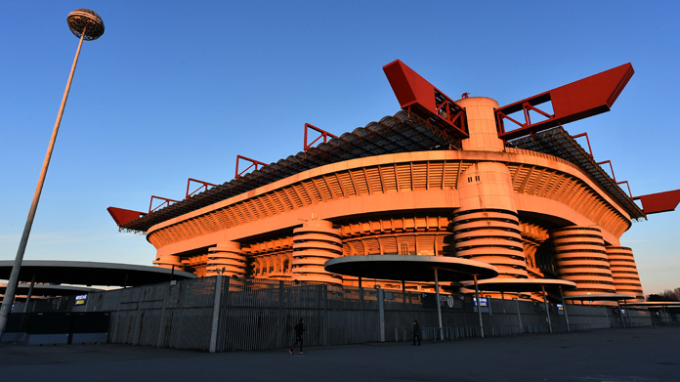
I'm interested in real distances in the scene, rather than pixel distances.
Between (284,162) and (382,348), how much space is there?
39.9 meters

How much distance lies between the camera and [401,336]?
25.9 meters

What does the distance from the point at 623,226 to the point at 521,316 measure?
57046mm

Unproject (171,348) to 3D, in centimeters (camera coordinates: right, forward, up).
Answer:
(-848, 2008, -791)

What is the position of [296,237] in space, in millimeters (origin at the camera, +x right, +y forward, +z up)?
(-5784, 53094, -6239)

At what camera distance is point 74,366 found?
477 inches

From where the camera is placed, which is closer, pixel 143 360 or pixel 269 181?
pixel 143 360

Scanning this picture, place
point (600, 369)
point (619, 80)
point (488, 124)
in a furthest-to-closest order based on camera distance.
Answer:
point (488, 124) → point (619, 80) → point (600, 369)

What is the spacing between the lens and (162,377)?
9.75m

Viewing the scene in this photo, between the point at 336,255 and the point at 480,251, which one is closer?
the point at 480,251

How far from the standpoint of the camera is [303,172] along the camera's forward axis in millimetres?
52281

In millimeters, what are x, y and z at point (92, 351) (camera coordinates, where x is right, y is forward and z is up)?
(-11384, 18344, -7365)

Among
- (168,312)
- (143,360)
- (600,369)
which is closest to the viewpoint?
(600,369)

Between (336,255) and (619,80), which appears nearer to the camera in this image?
(619,80)

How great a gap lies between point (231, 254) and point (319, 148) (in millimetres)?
26450

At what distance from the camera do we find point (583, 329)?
4672 cm

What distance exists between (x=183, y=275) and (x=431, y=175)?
28546 millimetres

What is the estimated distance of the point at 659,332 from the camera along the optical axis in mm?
38594

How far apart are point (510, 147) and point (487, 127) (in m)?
7.53

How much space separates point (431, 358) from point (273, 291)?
28.9 ft

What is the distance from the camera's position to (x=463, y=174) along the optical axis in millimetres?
45938

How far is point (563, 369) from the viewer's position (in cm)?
1138

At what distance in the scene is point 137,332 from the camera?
23.4 metres
